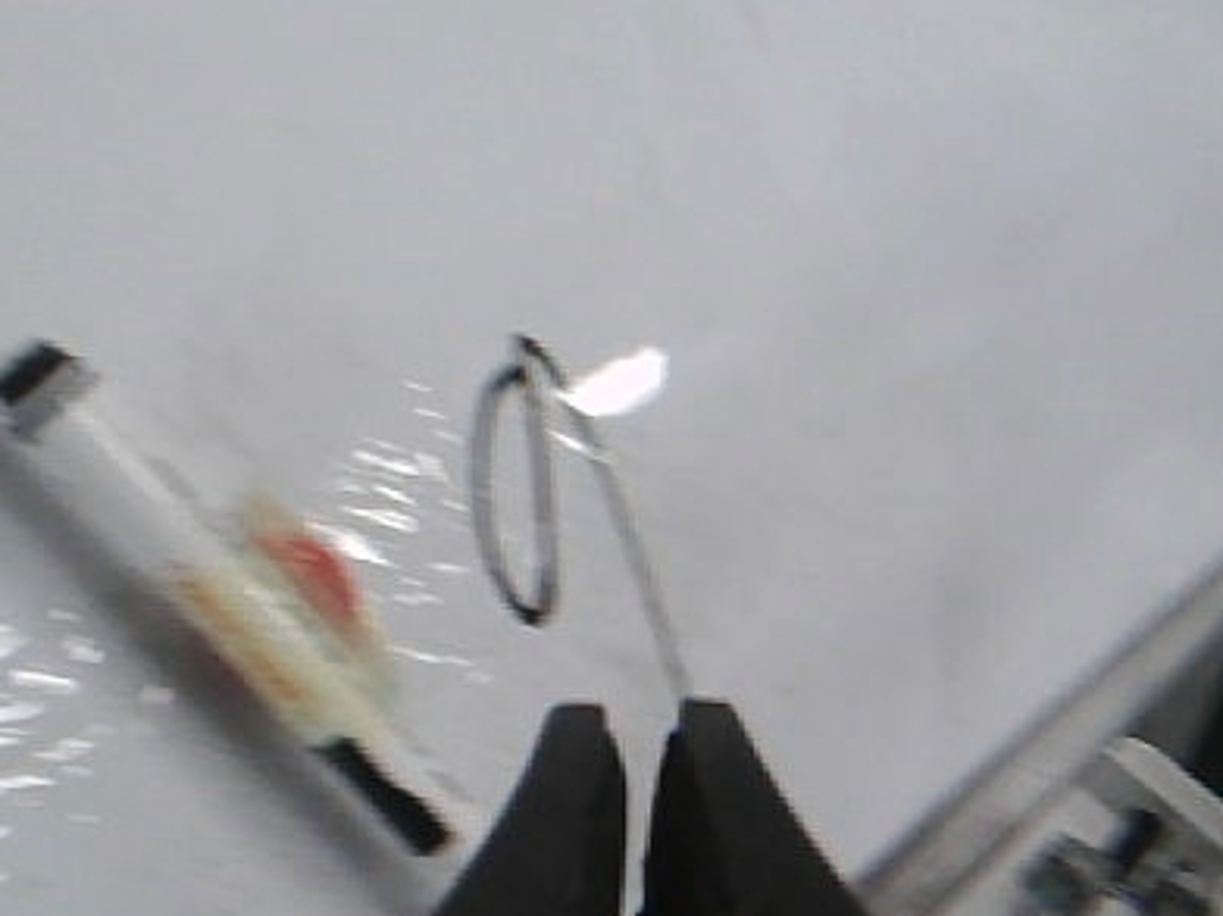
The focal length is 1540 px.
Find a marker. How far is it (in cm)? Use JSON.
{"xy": [92, 451], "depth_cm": 27.9}
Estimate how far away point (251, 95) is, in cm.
31.9
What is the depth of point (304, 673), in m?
0.291
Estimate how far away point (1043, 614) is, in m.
0.463
